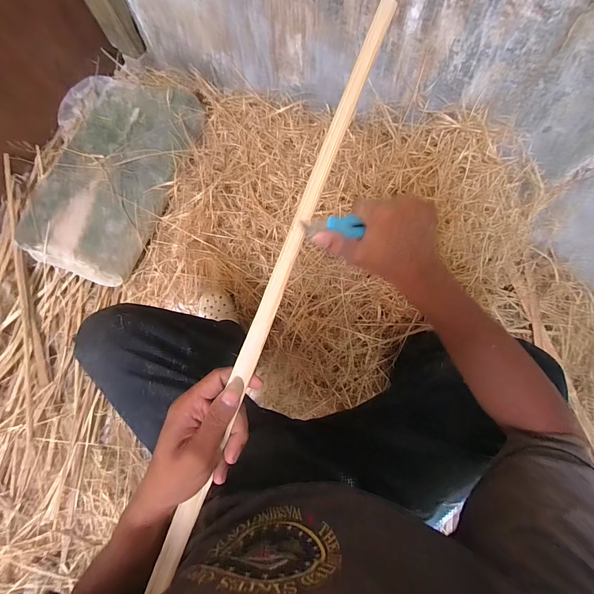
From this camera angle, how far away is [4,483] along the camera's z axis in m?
0.83

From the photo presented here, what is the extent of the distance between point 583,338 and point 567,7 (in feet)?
2.43

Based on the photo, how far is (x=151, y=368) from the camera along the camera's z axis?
1.523 ft

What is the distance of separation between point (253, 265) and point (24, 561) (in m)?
0.92

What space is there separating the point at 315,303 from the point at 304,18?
62.6 centimetres

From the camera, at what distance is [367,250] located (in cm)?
31.7

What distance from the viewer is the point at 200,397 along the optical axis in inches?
11.26

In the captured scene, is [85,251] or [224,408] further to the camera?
[85,251]

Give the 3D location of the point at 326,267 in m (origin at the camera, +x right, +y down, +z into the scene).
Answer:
(0.079, -0.077, 0.843)

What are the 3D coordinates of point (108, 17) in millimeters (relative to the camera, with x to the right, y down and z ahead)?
(-557, -830, 979)

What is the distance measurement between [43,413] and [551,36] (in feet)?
4.32

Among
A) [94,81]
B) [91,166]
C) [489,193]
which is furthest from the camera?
[94,81]

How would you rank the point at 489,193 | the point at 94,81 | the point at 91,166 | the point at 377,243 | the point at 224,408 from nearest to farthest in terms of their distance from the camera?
the point at 224,408
the point at 377,243
the point at 489,193
the point at 91,166
the point at 94,81

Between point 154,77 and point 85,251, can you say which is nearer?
point 85,251

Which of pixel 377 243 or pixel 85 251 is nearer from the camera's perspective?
pixel 377 243

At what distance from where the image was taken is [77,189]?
2.992 ft

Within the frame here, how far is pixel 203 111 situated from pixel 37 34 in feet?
1.51

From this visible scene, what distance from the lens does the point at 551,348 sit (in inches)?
31.51

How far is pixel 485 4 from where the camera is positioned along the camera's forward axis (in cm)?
49.6

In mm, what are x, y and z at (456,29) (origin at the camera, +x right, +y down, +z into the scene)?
(273, -456, 547)

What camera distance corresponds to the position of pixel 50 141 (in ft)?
3.38

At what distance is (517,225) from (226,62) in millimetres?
892

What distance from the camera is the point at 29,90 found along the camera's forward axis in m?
0.94
